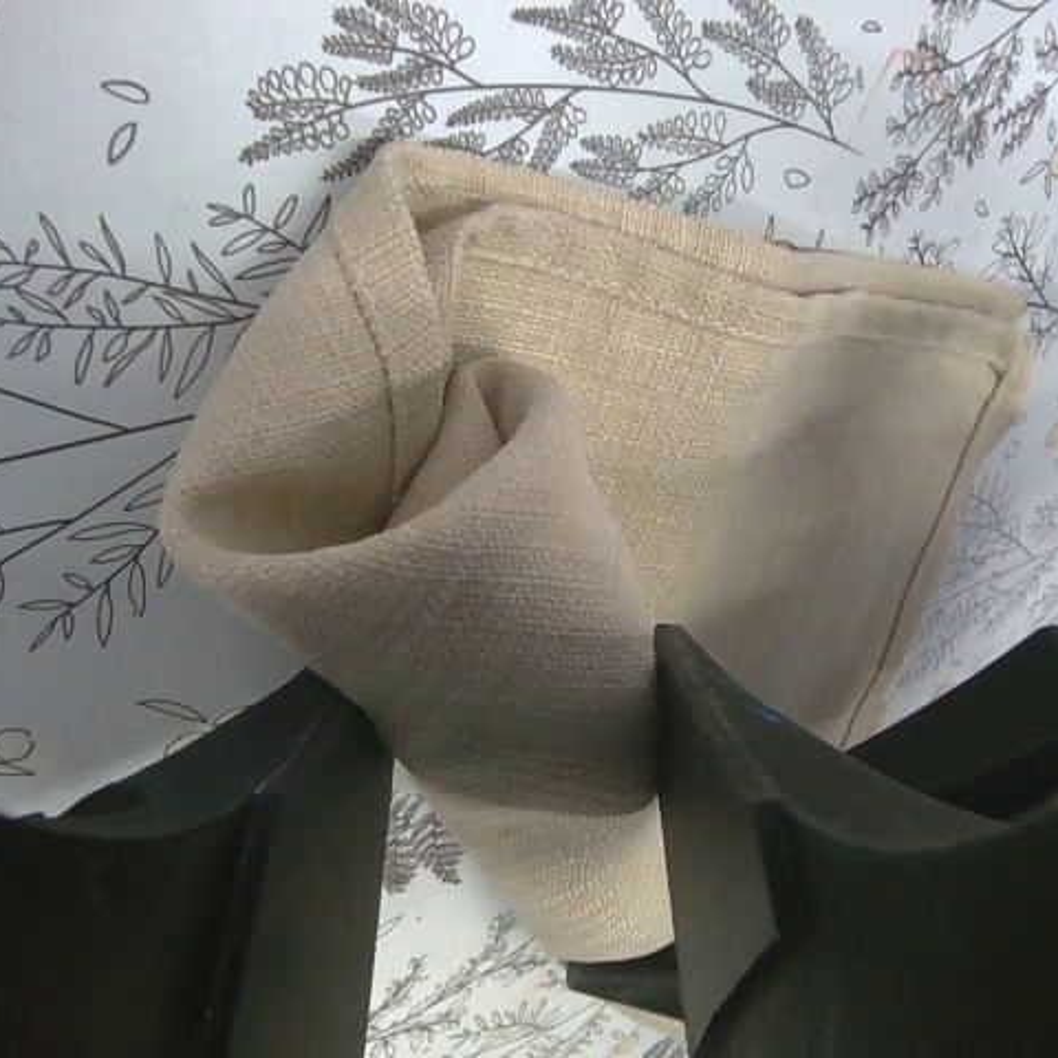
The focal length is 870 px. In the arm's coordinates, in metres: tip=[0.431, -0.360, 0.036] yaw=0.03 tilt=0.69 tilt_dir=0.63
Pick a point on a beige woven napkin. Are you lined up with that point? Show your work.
Beige woven napkin: pixel (534, 417)
Where the gripper would land, going straight down: (525, 641)
Offset right in the picture ≈ -0.005 m
Offset up in the picture ≈ 0.045 m
Picture right, in the arm's axes = (cos(yaw), sin(yaw)) = (cos(0.03), sin(0.03)) = (1.000, 0.030)
Picture up, in the arm's axes = (-sin(yaw), cos(yaw)) = (-0.030, 1.000)
Move = offset right · picture right + offset up · picture up = -0.005 · (1.000, 0.030) + 0.045 · (-0.030, 1.000) = (-0.006, 0.045) m
Goal = tip + move = (0.431, -0.360) + (-0.006, 0.045) = (0.425, -0.315) m
Distance to move = √((-0.006)² + 0.045²) = 0.045 m
Lined up (within 0.02 m)? 0.045 ≥ 0.02, so no
